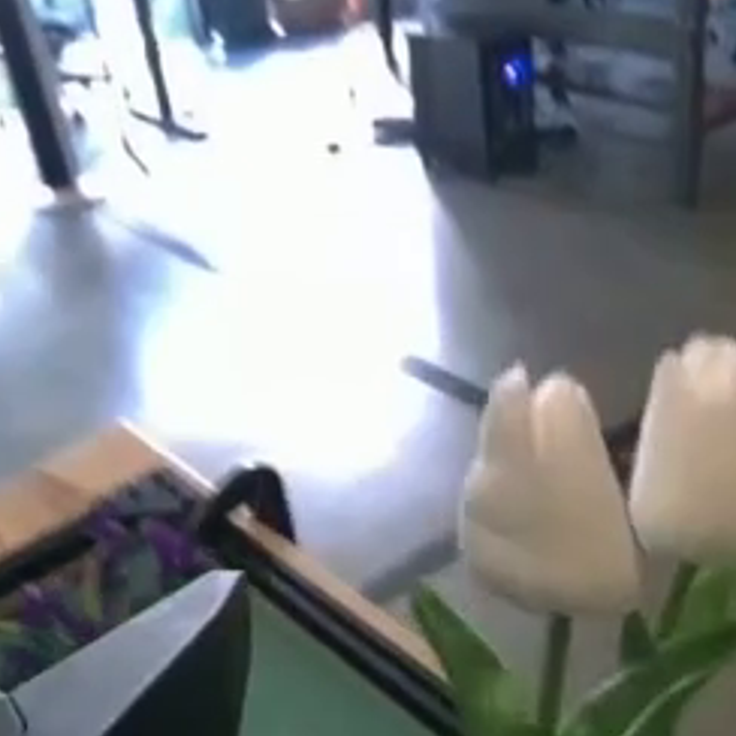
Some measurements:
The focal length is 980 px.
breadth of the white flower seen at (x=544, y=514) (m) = 0.027
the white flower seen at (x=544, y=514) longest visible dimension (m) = 0.040
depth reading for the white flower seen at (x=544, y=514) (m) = 0.165
